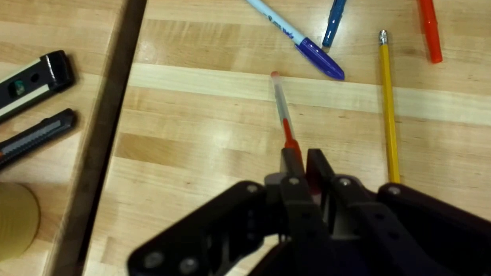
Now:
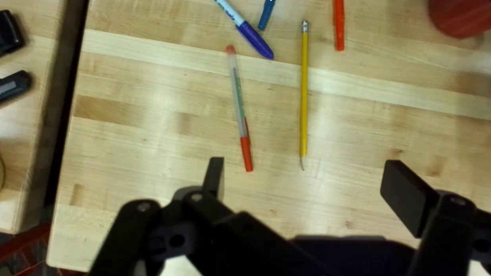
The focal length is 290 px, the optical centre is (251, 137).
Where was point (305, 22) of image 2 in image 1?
[383, 33]
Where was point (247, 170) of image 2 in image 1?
hidden
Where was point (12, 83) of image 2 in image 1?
[58, 122]
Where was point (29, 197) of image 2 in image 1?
[61, 249]
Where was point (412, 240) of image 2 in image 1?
out of view
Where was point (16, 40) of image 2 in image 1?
[67, 78]
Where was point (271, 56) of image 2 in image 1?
[342, 77]
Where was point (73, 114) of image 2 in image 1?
[114, 154]
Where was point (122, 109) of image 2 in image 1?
[164, 147]
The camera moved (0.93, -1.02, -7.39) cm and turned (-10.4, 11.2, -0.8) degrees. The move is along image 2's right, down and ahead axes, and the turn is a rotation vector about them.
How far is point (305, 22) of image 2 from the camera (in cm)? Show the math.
In image 1: (383, 33)
Lens distortion: small
Corrected for the turn = (383, 33) rotated by (10.4, -11.2, 0.8) degrees = (329, -20)
Shift in y = -20 - 22 = -42 px
Pixels from centre = -20 - 137 = -157 px
Depth = (focal length × move down - pixels from centre × move ahead) / shift = (290 × (-1.02) - (-157) × (-7.39)) / (-42) = (-295.8 - 1160.23) / (-42) = -1456.03 / (-42) = 34.7 cm
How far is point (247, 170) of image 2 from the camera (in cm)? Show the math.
In image 1: hidden, so can't triangulate
Depth by eye ≈ 34.7 cm
